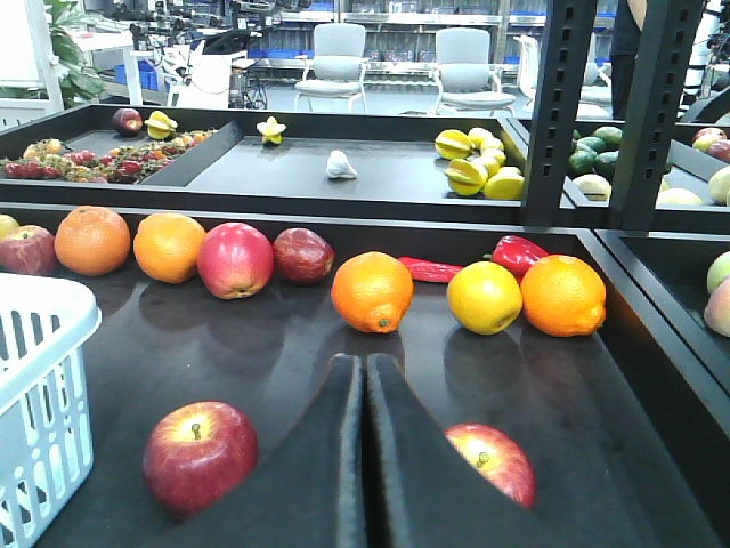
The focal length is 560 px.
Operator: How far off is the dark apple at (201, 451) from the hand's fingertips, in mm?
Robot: 301 millimetres
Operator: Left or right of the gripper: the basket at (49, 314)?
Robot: Left
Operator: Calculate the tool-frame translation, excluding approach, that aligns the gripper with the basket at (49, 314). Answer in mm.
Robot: Left 234 millimetres, down 123 millimetres
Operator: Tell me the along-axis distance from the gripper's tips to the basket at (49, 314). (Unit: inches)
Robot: 11.1 inches
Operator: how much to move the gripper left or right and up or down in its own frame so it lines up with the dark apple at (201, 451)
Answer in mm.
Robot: Left 109 millimetres, down 189 millimetres
